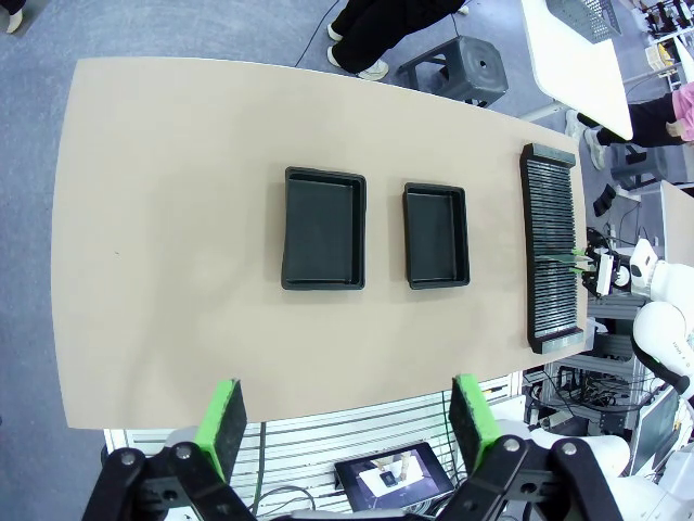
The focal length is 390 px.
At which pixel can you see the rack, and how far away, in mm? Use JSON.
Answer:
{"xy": [552, 250], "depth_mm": 845}

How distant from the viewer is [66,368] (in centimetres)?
47.2

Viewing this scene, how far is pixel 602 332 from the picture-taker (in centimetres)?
181.8

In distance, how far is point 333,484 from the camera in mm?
790

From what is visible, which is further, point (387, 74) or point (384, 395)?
point (387, 74)

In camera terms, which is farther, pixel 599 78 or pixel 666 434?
pixel 666 434

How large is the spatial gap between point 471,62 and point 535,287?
1.06 metres

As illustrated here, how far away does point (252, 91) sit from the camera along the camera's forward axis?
59.1 centimetres

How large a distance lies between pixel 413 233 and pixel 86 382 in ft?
2.02

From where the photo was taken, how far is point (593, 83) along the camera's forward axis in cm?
102.6

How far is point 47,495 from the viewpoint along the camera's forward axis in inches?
41.89

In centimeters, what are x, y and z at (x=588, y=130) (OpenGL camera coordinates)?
(178.3, 99.9, -239.4)

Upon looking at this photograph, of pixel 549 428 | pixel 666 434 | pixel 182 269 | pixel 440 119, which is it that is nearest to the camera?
pixel 182 269

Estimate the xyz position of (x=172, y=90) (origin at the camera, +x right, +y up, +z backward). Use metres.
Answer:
(-0.280, 0.280, -0.540)

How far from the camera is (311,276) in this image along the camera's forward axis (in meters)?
0.63

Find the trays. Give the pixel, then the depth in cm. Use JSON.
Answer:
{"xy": [323, 228], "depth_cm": 64.1}

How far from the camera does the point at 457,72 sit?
4.731 feet

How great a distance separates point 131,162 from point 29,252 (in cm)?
103.2

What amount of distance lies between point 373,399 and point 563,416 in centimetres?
193.2
